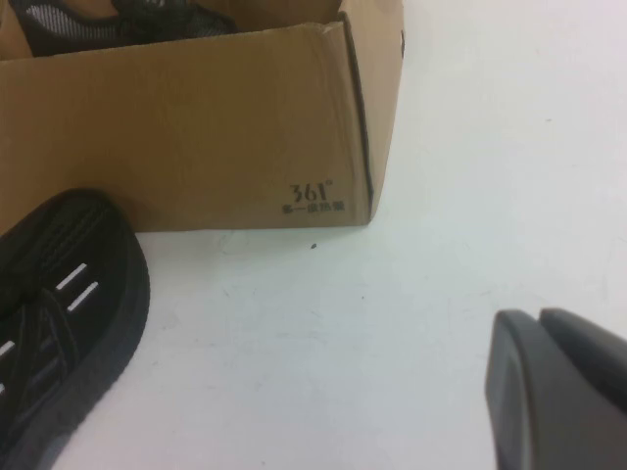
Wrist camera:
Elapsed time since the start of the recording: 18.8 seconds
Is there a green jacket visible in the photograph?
No, there is no green jacket visible in the photograph.
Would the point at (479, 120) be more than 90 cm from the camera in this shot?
no
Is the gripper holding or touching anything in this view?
No, the visible part of the gripper does not appear to be holding or touching any object.
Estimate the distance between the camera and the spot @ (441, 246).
about 31.9 cm
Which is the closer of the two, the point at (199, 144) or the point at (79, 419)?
the point at (79, 419)
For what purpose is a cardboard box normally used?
Storing or transporting items.
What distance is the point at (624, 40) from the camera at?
about 44.8 cm
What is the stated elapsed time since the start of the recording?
18.8 seconds.
